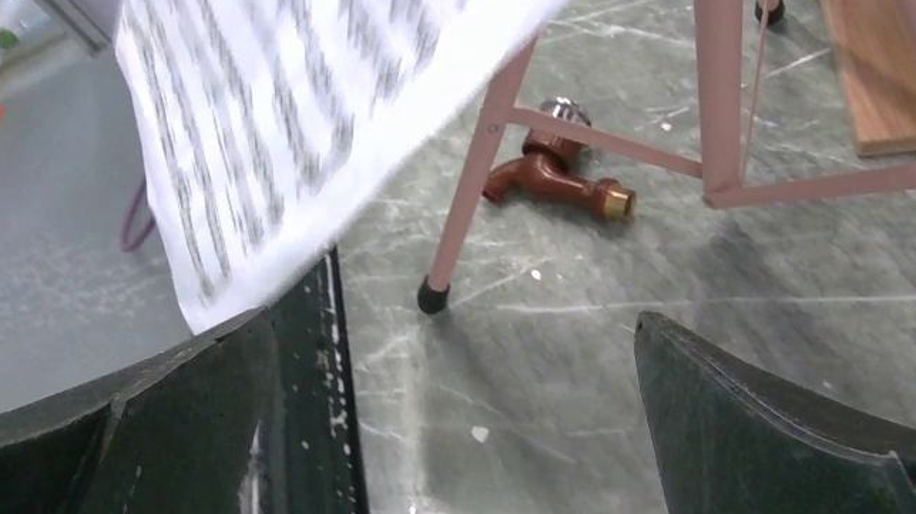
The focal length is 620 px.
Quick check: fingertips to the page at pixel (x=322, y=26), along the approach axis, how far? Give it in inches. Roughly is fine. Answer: 4 inches
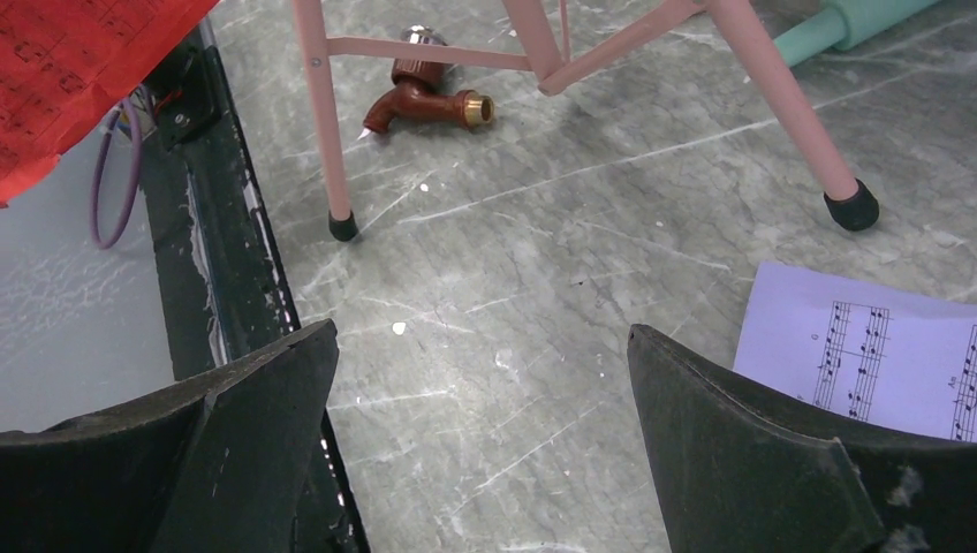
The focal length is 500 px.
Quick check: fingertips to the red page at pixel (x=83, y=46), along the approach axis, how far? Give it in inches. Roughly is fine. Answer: 7 inches
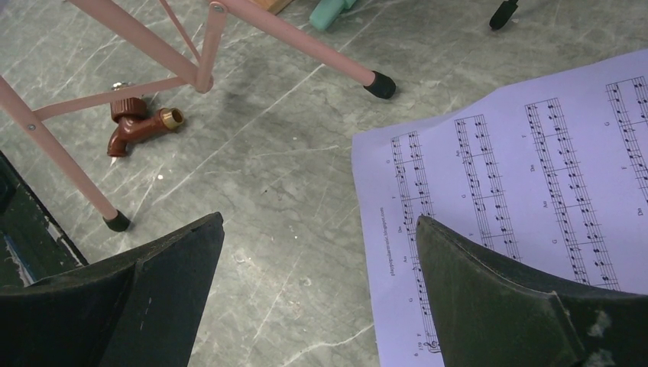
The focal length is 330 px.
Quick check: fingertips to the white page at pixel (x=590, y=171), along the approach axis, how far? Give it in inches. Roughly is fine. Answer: 3 inches
